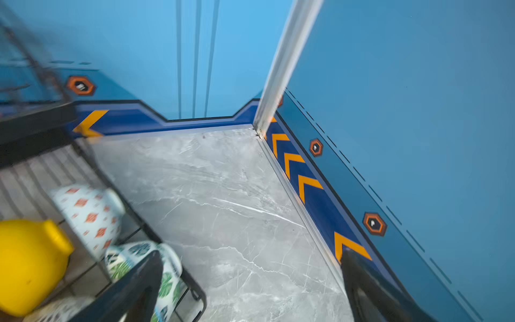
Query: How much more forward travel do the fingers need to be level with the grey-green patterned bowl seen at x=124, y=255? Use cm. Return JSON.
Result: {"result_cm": 7.3}
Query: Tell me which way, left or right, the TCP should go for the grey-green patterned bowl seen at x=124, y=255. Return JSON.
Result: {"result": "left"}
